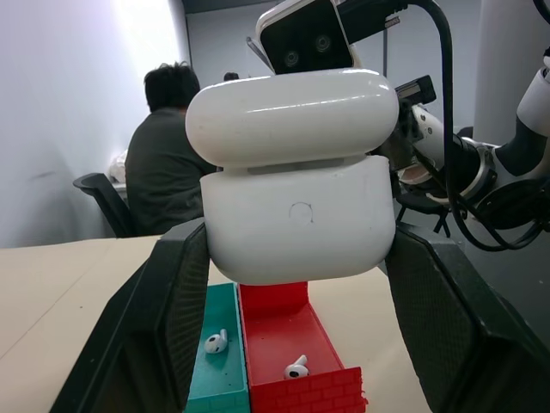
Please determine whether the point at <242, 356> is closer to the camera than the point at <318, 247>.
No
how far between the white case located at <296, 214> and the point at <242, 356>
Roughly 202 mm
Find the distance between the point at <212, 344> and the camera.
Roughly 327 mm
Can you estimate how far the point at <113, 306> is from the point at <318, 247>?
Roughly 47 mm
